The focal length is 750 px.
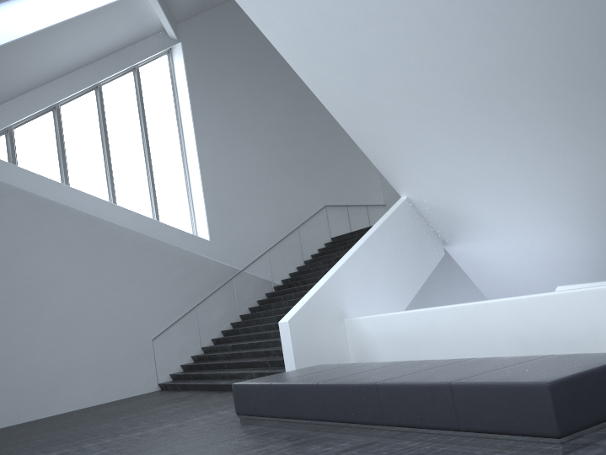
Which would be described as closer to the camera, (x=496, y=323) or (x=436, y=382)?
(x=436, y=382)

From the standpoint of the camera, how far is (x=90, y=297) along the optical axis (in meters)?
18.2

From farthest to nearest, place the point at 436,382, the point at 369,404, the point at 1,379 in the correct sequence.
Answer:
1. the point at 1,379
2. the point at 369,404
3. the point at 436,382

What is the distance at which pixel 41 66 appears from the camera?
1760 cm

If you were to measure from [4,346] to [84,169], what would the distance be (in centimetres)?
504

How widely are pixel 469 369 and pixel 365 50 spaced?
7.39 metres

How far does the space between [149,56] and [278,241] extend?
6.64 metres

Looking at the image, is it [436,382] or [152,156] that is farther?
[152,156]

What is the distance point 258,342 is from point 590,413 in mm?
11982

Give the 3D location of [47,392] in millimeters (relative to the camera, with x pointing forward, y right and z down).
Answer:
(17017, -5647, 3647)

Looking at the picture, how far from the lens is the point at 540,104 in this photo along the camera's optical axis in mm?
11733

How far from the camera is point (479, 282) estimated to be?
2103cm

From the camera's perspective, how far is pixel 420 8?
1129 centimetres

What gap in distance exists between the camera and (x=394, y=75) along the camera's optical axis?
13476 millimetres

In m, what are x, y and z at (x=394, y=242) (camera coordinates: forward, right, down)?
(17.33, 2.14, 0.34)

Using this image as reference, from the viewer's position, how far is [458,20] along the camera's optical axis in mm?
11016

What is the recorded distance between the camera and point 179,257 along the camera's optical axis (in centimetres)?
2031

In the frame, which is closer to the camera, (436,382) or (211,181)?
(436,382)

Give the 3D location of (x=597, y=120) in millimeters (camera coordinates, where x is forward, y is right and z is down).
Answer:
(11289, 4546, -1646)

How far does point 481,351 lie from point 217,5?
607 inches

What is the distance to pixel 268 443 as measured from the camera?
8.62 metres

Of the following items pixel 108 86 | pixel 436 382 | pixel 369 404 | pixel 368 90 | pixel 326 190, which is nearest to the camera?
pixel 436 382

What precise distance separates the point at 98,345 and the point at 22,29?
7.37 metres
